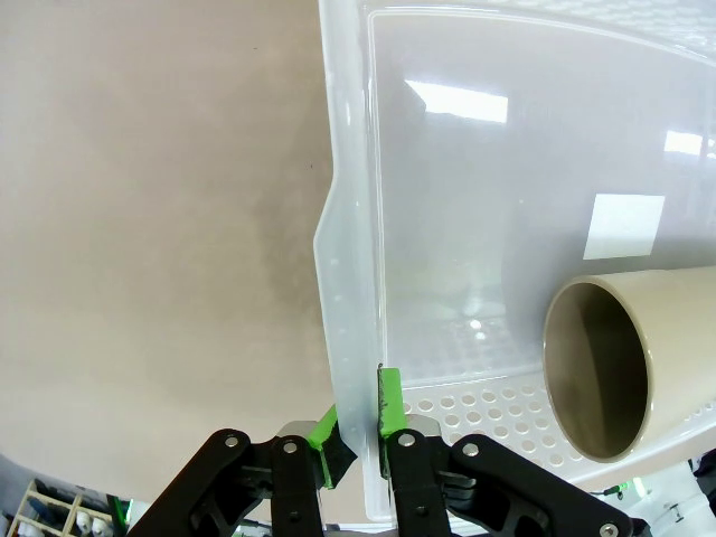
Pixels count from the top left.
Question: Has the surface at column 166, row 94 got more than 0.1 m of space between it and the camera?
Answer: Yes

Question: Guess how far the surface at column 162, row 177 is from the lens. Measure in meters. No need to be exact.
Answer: 0.16 m

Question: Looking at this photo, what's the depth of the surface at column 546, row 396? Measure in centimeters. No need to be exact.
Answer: 21 cm

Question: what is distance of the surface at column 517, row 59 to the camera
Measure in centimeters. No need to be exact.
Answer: 14 cm

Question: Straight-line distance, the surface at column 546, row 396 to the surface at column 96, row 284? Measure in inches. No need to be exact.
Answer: 10 in

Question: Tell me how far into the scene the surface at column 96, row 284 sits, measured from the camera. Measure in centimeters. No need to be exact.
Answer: 19 cm

